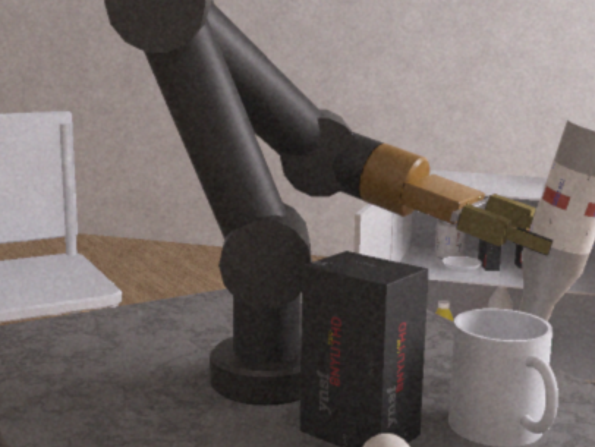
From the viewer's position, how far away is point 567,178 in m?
0.794

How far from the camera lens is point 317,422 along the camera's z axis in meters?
0.751

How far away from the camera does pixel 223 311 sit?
1.077 metres

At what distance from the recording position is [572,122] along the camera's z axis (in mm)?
793

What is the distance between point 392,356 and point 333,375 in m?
0.058

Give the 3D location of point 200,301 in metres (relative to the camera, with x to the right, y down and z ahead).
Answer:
(-0.125, 0.100, 1.114)

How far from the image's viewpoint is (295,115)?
0.878m

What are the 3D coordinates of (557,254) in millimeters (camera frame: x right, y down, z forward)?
(245, 29, 811)

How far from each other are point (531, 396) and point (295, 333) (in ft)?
0.756

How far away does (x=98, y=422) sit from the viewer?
2.558ft

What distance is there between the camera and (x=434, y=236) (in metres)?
2.501

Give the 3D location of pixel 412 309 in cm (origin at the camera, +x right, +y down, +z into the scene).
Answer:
(9.5, 7.2, 71.5)

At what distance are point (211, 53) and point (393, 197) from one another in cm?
24.2

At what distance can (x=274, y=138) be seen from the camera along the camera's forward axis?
2.919 feet

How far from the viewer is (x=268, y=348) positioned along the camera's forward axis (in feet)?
2.707
